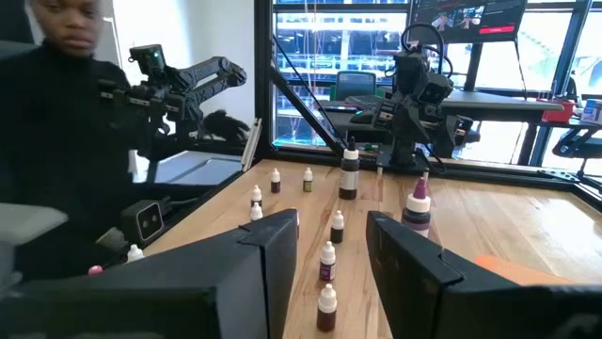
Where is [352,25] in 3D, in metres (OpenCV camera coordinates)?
(0.502, -1.632, 3.433)

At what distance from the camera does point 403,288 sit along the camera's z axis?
76mm

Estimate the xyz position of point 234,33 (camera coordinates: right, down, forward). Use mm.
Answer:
(-802, -1514, 3357)

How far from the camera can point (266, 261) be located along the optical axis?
0.07m

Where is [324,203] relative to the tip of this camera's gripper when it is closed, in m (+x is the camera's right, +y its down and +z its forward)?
(0.020, 0.043, 0.466)

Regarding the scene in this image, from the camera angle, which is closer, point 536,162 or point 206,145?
point 206,145

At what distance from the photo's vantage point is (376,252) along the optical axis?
93 millimetres

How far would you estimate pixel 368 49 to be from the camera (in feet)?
11.33

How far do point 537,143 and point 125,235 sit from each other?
3.32 m

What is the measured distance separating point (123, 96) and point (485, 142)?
9.982 ft

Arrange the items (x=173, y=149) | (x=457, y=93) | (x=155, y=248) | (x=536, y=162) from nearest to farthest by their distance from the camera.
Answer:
(x=155, y=248) → (x=173, y=149) → (x=457, y=93) → (x=536, y=162)

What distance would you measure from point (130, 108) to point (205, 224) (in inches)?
16.61

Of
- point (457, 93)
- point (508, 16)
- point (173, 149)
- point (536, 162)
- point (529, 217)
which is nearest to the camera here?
point (529, 217)

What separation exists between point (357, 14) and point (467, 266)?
3.80m

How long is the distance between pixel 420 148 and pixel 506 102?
0.47 meters

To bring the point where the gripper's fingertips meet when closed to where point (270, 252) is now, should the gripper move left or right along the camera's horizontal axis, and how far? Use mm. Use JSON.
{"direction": "left", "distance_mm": 19}

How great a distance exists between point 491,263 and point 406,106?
0.904 ft

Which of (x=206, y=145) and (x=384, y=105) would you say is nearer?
(x=384, y=105)

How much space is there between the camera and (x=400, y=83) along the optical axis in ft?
1.99

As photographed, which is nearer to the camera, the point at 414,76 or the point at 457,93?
the point at 414,76

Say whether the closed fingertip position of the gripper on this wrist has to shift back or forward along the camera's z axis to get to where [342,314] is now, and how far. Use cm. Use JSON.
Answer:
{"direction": "forward", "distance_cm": 21.4}

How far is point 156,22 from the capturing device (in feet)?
9.39

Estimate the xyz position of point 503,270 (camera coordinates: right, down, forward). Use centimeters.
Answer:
(25.8, 13.1, 40.0)

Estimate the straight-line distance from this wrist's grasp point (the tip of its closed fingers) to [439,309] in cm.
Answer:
5.2

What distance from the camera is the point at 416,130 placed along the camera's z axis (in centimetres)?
51.9

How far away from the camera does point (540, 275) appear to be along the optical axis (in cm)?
39.3

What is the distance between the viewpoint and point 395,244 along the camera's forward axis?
7.9 centimetres
